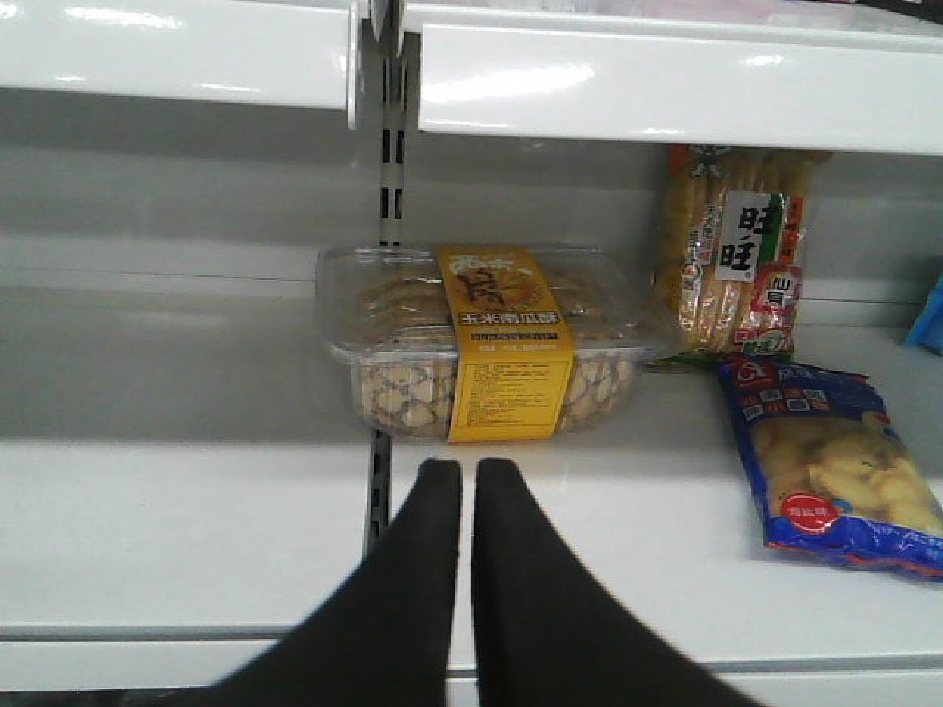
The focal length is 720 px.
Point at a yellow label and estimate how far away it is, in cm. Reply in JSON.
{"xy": [512, 335], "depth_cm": 45.2}
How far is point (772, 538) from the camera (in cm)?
42.1
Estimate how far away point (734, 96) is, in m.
0.211
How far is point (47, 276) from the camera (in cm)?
62.9
